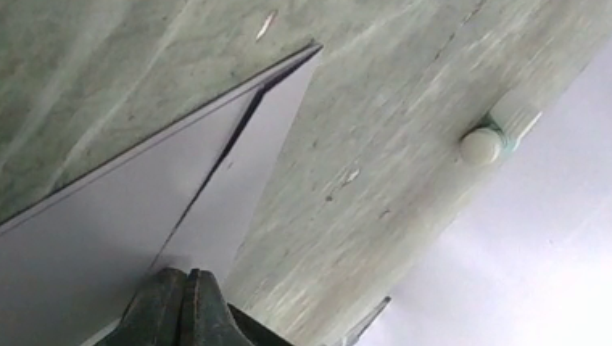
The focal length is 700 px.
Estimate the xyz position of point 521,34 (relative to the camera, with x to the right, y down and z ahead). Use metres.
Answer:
(0.085, -0.056, 0.297)

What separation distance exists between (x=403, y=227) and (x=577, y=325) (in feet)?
1.56

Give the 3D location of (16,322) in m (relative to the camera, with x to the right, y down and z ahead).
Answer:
(-0.047, 0.024, 0.106)

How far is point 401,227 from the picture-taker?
0.44 metres

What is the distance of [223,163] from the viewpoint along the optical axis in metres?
0.13

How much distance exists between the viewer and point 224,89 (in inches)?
4.31

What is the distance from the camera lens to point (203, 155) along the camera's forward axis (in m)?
0.12

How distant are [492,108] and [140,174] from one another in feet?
1.00

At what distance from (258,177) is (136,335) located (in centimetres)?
5.8

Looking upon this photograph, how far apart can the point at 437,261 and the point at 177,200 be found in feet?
2.58

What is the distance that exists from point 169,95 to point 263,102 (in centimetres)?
2.9

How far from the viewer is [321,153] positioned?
17.9cm

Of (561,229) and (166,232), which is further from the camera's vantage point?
(561,229)

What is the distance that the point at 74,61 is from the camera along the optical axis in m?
0.07

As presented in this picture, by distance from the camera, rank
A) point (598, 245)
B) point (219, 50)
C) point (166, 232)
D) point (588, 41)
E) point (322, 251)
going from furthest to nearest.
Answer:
1. point (598, 245)
2. point (588, 41)
3. point (322, 251)
4. point (166, 232)
5. point (219, 50)

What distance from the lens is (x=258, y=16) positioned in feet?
0.34

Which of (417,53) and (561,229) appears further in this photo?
(561,229)

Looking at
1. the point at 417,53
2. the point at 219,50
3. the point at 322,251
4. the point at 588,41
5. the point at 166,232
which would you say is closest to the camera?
the point at 219,50

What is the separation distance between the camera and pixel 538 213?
83.7 centimetres

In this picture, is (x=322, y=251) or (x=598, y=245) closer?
(x=322, y=251)

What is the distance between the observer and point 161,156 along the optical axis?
0.11m

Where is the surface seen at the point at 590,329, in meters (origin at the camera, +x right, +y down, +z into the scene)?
(0.318, 0.178, 0.829)

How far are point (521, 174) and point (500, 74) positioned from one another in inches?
21.33
